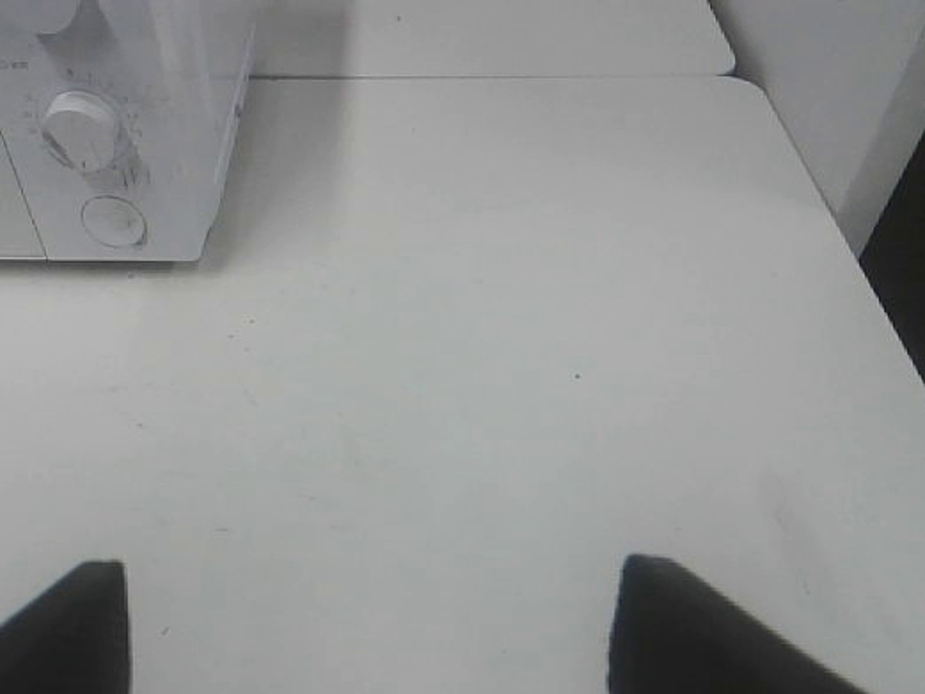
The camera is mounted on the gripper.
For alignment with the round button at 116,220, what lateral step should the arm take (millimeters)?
left 136 millimeters

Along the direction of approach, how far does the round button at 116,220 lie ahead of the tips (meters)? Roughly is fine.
0.42 meters

